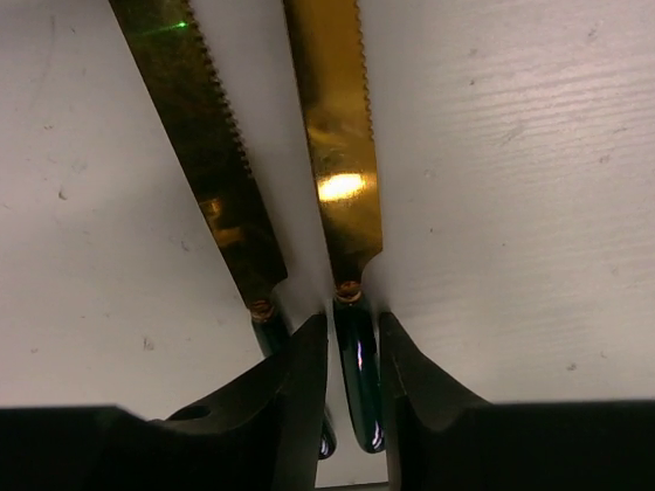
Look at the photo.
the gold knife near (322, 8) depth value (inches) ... 3.5
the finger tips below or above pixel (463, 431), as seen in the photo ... above
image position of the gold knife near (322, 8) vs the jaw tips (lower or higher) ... higher
